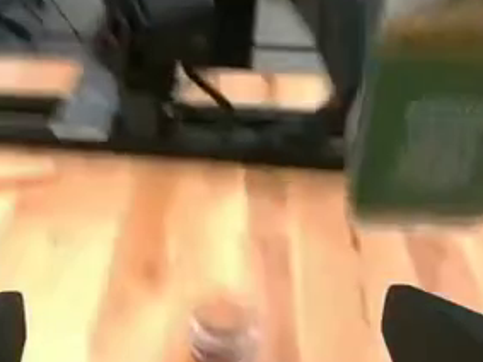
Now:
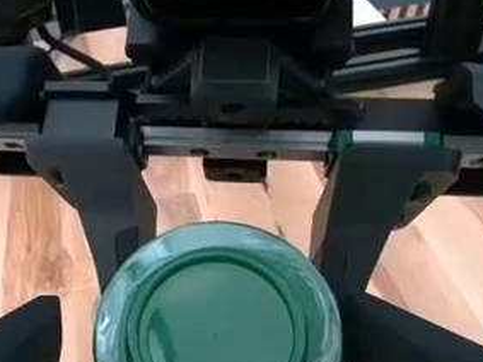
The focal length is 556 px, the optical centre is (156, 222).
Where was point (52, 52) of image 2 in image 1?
[190, 83]
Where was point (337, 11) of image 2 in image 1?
moved
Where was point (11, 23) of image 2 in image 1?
[168, 53]
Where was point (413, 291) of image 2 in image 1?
out of view
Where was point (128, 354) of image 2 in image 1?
moved
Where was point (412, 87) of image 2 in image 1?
out of view
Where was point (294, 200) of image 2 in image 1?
[380, 266]
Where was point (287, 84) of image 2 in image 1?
moved
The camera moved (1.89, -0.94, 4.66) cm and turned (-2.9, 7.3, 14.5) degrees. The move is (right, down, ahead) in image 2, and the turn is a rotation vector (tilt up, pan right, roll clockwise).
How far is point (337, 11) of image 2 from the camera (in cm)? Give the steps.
Match in image 1: it moved, so can't triangulate
Depth ≈ 13.4 cm
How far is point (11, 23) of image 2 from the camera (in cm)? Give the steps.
Match in image 1: (168, 53)
Lens distortion: small
With the camera's turn undone = (168, 53) rotated by (2.9, -7.3, -14.5) degrees = (50, 32)
Disparity in x = 50 - 11 = 39 px
Pixels from centre = 50 - 156 = -106 px
Depth = (focal length × move right - pixels from centre × move ahead) / disparity = (556 × 1.89 - (-106) × 4.66) / 39 = (1050.84 - (-493.96)) / 39 = 1544.8 / 39 = 39.6 cm
